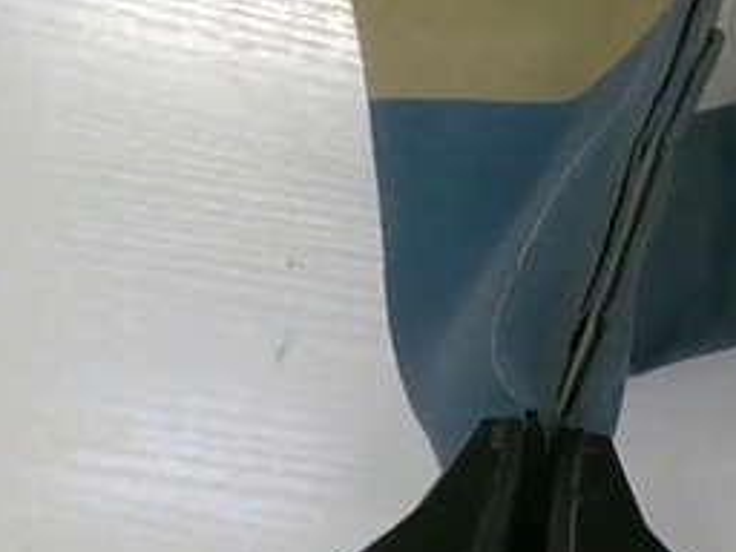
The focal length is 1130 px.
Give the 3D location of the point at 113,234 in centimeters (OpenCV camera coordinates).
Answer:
(-7.1, -1.2, 34.3)

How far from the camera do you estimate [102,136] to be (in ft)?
1.103

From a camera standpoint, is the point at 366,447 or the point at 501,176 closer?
the point at 501,176

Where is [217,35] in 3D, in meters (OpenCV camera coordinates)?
(-0.039, -0.065, 0.324)

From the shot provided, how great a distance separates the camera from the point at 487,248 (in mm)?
316

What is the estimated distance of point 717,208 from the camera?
0.308 m

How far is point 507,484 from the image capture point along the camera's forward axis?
12.0 cm

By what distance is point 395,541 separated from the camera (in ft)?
0.338

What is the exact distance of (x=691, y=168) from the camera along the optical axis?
306 millimetres

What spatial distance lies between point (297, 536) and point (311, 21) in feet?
0.509

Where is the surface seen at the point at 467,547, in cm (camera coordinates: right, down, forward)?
(0.9, 2.4, 10.0)

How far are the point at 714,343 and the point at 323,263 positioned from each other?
116 millimetres

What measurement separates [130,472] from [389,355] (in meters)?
0.089

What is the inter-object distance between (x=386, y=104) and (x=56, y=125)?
0.093 m

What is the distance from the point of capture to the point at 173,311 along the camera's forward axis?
346 mm

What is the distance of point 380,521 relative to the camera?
352mm

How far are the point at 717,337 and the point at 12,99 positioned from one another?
0.209 m

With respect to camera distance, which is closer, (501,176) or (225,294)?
(501,176)

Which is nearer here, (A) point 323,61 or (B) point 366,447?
(A) point 323,61

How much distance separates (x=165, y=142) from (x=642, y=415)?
0.158 m

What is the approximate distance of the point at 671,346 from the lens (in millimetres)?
320
